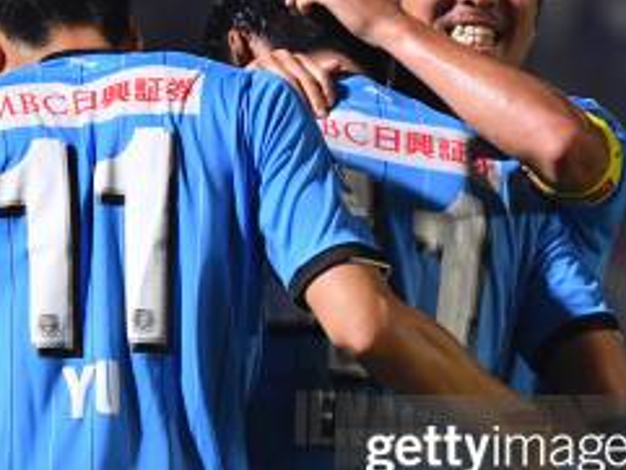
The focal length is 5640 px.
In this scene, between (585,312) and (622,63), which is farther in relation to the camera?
(622,63)

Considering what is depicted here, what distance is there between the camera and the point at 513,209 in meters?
8.80

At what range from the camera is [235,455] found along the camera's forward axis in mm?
7887

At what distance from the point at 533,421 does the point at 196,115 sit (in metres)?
0.64

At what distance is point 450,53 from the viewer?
8.71 meters

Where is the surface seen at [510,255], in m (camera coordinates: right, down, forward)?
(0.31, 0.03, 8.80)

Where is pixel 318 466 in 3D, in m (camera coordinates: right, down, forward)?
(0.01, 0.34, 8.28)

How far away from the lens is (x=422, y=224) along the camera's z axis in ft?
28.0

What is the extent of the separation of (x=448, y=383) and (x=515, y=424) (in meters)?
0.24

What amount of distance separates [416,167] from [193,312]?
936 millimetres

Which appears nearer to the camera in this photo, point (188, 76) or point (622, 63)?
point (188, 76)

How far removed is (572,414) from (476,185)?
19.1 inches

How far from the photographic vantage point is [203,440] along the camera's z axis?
7769mm

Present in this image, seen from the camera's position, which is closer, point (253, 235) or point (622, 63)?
point (253, 235)

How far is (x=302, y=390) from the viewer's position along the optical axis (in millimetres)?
8304

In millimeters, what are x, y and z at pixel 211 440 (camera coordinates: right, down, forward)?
(-140, 283, 7774)

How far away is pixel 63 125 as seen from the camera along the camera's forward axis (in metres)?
7.99

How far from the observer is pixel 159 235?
7.76 meters

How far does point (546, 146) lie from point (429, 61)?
0.84ft

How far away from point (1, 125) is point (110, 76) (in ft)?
0.56

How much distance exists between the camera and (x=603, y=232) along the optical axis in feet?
30.8
